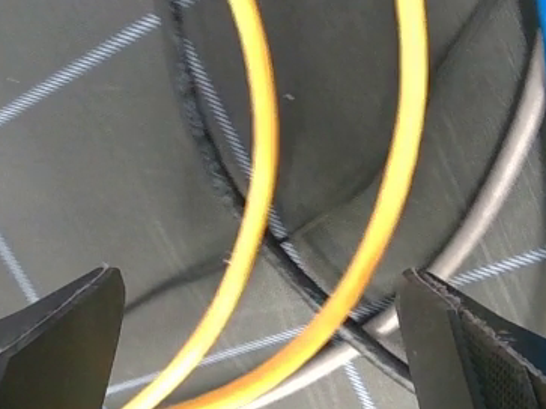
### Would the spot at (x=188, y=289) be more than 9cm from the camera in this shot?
yes

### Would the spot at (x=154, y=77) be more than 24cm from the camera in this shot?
no

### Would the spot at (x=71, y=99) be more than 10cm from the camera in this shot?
yes

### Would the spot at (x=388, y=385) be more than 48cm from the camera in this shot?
no

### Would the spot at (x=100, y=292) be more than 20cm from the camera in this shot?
no

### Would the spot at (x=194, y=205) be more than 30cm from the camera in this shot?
no

